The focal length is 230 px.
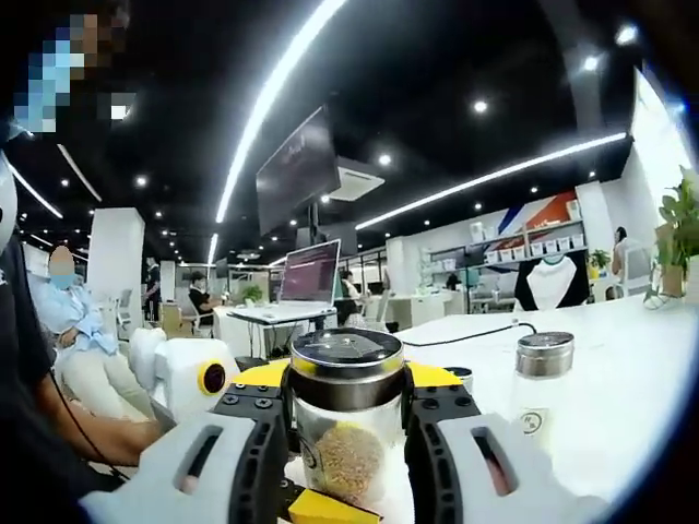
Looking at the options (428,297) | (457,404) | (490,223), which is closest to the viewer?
(457,404)

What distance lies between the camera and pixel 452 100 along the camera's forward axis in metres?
1.81

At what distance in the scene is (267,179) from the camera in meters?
0.95

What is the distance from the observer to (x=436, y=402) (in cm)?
6.8

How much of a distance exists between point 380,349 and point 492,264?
4564 mm

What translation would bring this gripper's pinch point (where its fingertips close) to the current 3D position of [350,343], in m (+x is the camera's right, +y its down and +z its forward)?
(-0.011, -0.019, -0.026)

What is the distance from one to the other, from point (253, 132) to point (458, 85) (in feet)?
6.70

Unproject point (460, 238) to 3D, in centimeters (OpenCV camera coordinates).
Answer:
(235.6, -51.4, 446.7)

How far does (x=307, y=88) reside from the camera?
1692 mm

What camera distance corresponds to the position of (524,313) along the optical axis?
786 millimetres

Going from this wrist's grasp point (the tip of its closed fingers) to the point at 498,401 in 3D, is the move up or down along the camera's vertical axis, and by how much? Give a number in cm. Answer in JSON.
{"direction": "down", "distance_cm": 13.6}

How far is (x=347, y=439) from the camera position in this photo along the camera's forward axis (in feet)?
0.26

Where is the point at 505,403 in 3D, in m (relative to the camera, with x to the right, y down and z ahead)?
(0.211, 0.190, 0.215)

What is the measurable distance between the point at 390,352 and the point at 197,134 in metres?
2.88

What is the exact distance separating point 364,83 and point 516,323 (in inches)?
87.55

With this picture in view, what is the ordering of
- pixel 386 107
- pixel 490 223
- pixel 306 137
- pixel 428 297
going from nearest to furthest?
pixel 306 137, pixel 386 107, pixel 428 297, pixel 490 223

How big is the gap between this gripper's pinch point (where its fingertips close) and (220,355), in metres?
0.10

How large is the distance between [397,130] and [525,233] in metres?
3.07

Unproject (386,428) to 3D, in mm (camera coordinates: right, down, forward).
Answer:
(17, 73, 82)

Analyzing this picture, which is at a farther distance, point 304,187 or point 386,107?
point 386,107

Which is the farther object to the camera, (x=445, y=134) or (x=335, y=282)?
(x=445, y=134)

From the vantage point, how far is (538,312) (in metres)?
0.73

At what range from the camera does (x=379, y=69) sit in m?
1.50

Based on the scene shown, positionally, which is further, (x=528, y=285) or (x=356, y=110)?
(x=356, y=110)

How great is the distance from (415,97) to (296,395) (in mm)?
2566

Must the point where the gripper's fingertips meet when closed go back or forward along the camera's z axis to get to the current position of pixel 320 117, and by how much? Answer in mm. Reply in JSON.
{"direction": "forward", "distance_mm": 544}

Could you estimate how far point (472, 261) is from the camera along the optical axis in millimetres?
3137
